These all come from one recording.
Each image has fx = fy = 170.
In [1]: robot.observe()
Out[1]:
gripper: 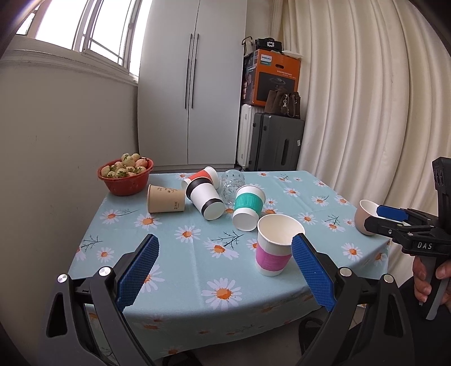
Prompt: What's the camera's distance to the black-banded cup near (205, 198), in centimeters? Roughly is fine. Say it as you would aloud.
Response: Thirty-eight centimetres.

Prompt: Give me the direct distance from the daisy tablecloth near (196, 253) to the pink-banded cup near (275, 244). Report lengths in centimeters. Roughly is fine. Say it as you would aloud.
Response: Fifteen centimetres.

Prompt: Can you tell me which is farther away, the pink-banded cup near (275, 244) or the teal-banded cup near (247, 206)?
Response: The teal-banded cup.

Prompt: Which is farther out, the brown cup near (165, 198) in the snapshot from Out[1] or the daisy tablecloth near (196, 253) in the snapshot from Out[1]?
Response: The brown cup.

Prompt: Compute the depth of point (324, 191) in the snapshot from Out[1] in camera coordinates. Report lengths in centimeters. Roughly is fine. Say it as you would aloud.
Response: Fifty-eight centimetres.

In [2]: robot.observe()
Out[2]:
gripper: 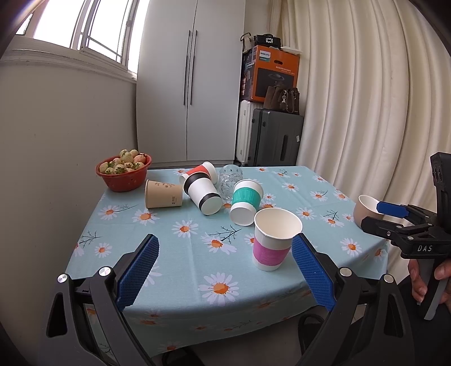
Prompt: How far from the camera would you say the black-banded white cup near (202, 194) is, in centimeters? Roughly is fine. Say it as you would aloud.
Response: Thirty-eight centimetres.

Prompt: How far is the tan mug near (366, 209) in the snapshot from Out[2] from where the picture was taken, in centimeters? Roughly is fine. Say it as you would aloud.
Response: Thirty-three centimetres.

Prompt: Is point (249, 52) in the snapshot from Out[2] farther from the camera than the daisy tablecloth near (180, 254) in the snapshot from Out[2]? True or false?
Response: True.

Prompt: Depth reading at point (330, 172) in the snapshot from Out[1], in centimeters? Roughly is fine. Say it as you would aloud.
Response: One hundred thirteen centimetres.

